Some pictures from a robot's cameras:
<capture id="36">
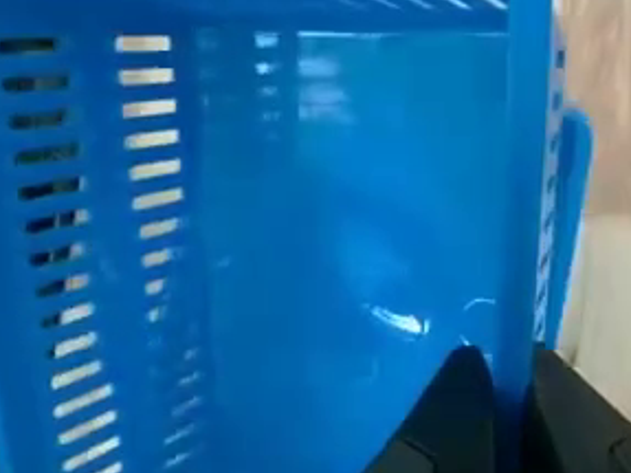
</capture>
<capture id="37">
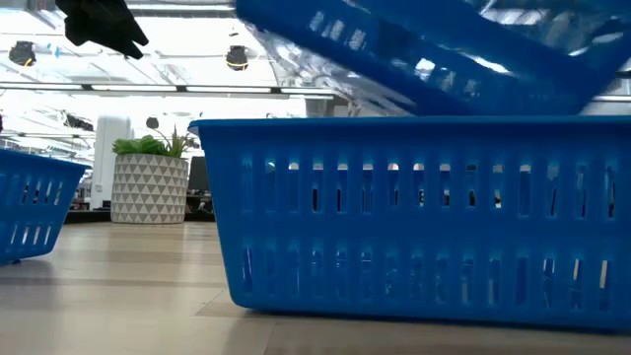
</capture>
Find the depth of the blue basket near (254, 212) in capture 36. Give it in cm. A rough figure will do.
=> 17
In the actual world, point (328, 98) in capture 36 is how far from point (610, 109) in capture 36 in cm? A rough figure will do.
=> 12
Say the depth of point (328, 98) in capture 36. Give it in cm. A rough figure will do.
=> 16
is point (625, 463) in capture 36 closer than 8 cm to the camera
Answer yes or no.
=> yes
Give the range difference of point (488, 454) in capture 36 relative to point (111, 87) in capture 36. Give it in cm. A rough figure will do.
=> -9
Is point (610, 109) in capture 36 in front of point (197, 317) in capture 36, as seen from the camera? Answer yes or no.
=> no
